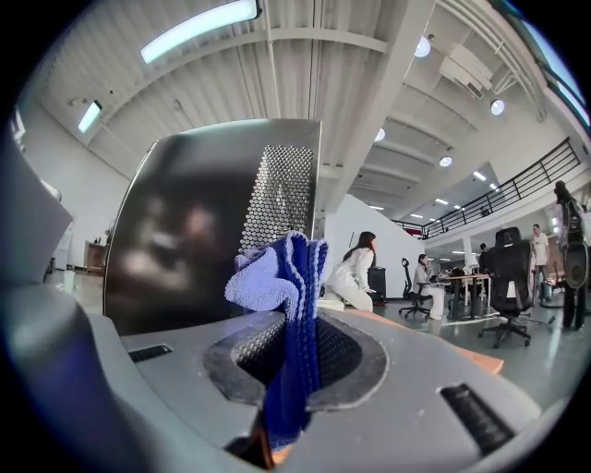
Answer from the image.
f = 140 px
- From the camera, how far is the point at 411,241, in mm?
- Depth: 4161 millimeters.
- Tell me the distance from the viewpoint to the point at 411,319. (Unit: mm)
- Maybe 2185 millimeters.
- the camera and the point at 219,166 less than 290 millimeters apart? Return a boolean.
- true
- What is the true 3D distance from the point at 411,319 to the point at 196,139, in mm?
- 3697 millimeters
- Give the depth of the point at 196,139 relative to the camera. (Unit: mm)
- It's 166 millimeters away.
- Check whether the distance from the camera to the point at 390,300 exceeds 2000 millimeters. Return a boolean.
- true
